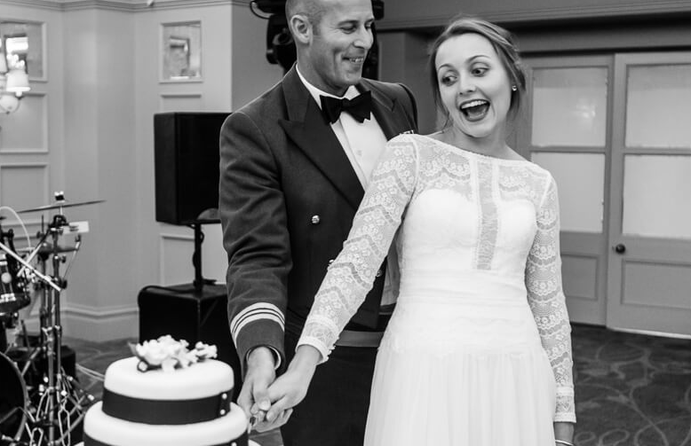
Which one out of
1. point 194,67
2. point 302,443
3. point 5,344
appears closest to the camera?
point 302,443

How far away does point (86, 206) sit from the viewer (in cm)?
728

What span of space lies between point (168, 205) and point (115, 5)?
2056mm

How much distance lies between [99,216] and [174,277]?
2.22ft

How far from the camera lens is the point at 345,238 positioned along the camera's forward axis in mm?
2213

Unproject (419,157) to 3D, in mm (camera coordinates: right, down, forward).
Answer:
(143, -128, 2012)

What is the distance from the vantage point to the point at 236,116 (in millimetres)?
2234

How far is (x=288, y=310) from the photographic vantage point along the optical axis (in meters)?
2.24

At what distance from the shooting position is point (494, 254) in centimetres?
200

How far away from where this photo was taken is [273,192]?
2.17 m

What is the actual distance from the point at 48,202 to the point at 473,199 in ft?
19.0

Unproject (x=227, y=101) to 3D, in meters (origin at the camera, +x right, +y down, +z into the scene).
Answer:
(-0.78, -0.80, 6.75)

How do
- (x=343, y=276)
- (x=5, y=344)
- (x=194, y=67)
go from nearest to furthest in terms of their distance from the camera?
(x=343, y=276)
(x=5, y=344)
(x=194, y=67)

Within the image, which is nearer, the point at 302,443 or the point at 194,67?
the point at 302,443

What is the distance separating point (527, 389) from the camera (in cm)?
196

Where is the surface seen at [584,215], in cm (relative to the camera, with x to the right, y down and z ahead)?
(182, -6, 797)

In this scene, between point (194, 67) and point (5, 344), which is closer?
point (5, 344)

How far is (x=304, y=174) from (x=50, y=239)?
5648 mm

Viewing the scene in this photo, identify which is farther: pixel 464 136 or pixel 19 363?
pixel 19 363

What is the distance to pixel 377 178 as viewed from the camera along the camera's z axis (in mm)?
2004

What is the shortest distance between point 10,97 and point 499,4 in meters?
3.53

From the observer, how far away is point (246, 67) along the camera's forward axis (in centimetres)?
683

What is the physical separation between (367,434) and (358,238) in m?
0.40
